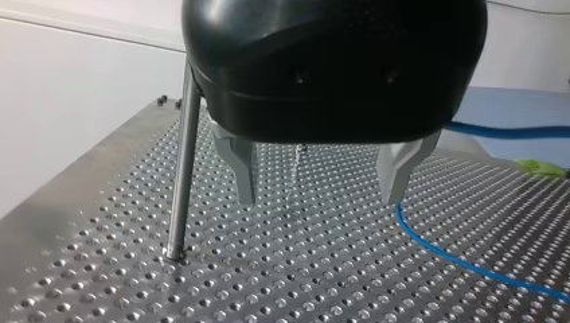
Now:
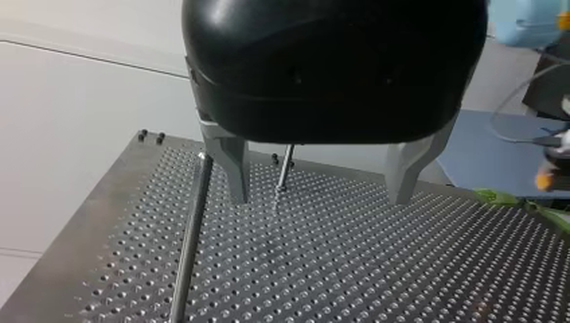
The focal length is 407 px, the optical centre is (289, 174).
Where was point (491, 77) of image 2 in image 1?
[532, 55]
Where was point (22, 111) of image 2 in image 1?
[52, 93]
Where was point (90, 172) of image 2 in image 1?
hidden
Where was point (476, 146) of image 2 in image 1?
[517, 121]
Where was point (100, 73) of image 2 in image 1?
[126, 54]
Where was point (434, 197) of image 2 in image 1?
[470, 164]
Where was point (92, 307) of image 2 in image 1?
[86, 232]
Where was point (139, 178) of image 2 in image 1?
[153, 132]
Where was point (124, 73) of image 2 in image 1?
[150, 54]
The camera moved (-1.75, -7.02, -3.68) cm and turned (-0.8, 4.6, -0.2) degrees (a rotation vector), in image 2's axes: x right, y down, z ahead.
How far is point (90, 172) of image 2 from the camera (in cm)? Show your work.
Same point in image 1: hidden, so can't triangulate
Depth ~ 123.9 cm
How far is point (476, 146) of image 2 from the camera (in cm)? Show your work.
Same point in image 1: (517, 121)
Lens distortion: small
Without the rotation = (517, 121) rotated by (0.8, -4.6, 0.2) degrees = (476, 118)
Disparity in y = 118 - 146 = -28 px
Pixels from centre = 118 - 174 = -56 px
Depth = (focal length * move down - pixels from centre * move ahead) / disparity = (407 * (-7.02) - (-56) * (-3.68)) / (-28) = (-2857.14 - 206.08) / (-28) = -3063.22 / (-28) = 109.4 cm
